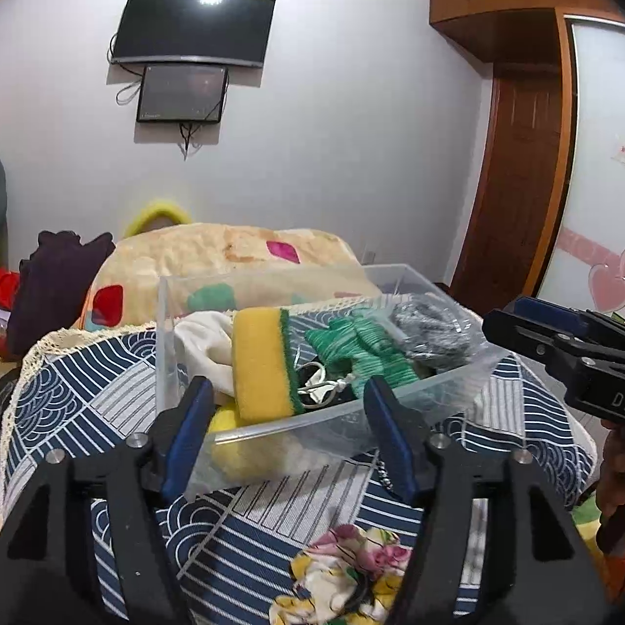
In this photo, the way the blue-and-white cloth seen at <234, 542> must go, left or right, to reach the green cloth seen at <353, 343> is right.
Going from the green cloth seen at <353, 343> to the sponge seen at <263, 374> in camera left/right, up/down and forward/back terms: 6.3 centimeters to the left, 0.4 centimeters down and 8.9 centimeters back.
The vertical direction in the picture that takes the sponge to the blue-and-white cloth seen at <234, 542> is down.
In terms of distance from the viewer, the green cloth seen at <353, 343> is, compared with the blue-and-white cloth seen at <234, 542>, farther.
